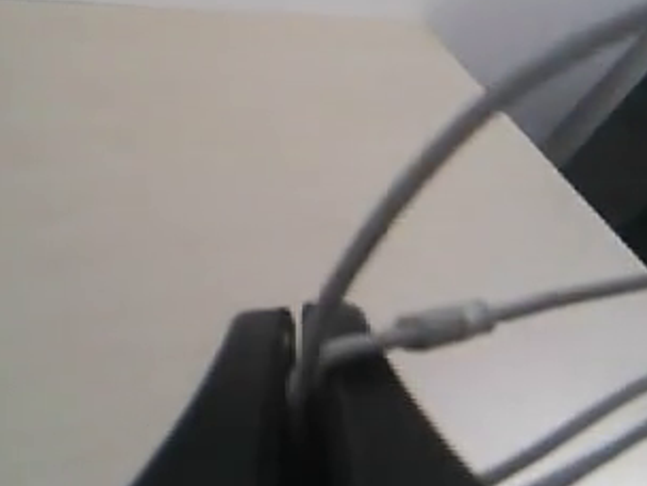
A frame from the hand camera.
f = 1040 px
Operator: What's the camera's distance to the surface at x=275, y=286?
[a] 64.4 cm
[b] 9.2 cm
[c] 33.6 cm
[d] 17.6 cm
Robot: [a]
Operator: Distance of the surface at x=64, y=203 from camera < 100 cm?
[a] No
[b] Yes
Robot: [b]
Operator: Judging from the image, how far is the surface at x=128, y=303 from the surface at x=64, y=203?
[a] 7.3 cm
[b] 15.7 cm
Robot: [a]
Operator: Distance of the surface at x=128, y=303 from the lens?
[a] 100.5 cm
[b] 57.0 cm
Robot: [b]
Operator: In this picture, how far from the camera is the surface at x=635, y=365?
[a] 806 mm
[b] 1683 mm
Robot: [a]
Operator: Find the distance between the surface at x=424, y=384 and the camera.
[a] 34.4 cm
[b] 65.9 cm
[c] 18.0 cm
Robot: [b]
